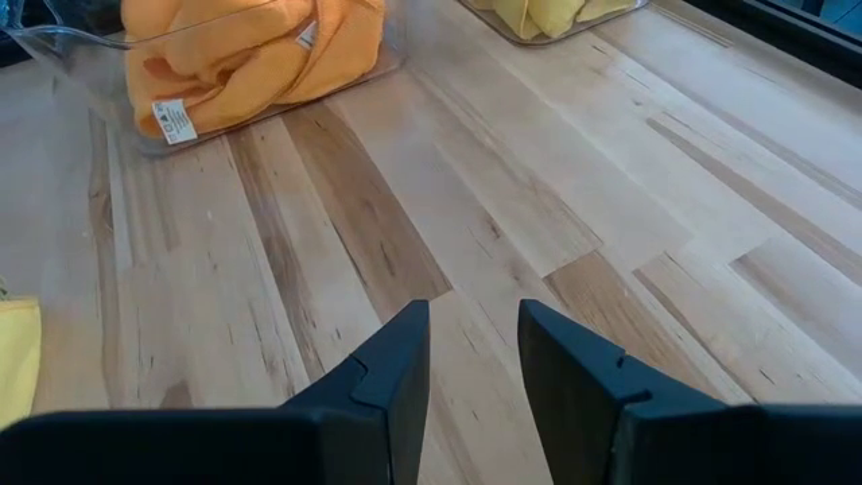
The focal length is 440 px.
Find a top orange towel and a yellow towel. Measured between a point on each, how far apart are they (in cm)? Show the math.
Top orange towel: pixel (229, 62), depth ≈ 31.4 cm
Yellow towel: pixel (19, 310), depth ≈ 22.4 cm
Offset in the image plane ≈ 17.8 cm
Depth offset = 31.4 − 22.4 = 9.0 cm
Distance = √(offset in the image plane² + depth offset²) = √(17.8² + 9.0²) = 19.9 cm
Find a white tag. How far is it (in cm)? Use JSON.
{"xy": [169, 109], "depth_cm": 31.5}
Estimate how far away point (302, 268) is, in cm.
26.2
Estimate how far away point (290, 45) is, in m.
0.32
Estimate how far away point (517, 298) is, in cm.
23.7
